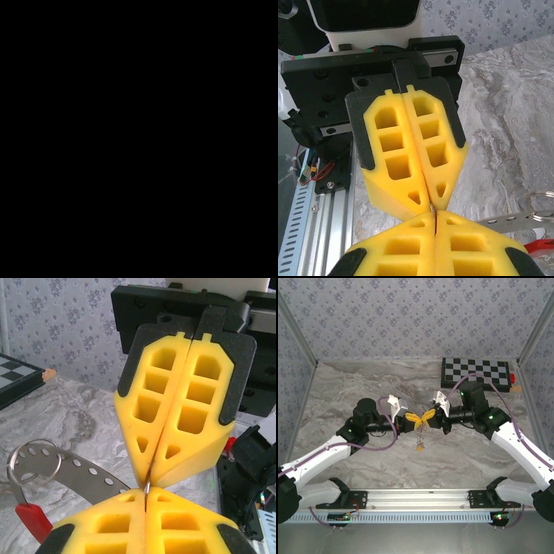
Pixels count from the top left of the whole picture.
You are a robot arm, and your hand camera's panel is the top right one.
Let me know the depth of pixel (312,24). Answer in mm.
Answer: 199 mm
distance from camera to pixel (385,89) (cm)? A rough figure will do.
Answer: 11 cm
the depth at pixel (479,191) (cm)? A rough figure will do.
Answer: 38 cm
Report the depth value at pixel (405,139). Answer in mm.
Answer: 103 mm
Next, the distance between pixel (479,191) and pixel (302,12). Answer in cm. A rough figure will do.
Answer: 34 cm
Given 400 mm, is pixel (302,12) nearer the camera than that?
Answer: yes
